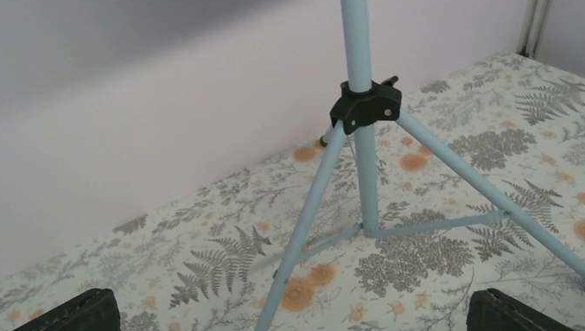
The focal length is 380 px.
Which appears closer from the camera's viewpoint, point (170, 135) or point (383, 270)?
point (383, 270)

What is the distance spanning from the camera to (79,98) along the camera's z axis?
0.473 meters

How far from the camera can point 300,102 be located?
63.0 centimetres

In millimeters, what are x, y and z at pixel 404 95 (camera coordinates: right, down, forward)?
(217, -135, 731)

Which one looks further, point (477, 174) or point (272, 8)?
point (272, 8)

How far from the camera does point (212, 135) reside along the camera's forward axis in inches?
23.15

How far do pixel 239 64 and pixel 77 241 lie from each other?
37.7 cm

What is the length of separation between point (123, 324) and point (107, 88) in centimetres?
30.3

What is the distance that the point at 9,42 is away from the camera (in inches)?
16.19

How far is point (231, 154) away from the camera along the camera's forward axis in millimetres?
624

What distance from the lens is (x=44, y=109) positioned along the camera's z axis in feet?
1.514

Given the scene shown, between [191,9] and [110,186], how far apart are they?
0.284m

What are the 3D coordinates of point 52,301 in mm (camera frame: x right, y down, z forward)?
(-337, 190, 510)

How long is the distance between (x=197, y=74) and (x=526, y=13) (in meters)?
0.665

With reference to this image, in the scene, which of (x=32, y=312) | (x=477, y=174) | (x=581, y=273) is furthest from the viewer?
(x=32, y=312)

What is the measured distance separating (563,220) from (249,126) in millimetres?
451

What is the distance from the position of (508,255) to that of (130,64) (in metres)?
0.522

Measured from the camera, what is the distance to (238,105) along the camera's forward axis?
0.580 meters

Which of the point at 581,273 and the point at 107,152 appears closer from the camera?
the point at 581,273

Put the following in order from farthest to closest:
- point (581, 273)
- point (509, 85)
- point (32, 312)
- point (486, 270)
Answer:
point (509, 85) → point (32, 312) → point (486, 270) → point (581, 273)

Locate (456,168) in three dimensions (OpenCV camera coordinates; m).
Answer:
(0.148, 0.003, 0.339)

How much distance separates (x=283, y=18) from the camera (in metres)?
0.538

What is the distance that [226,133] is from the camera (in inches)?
23.51
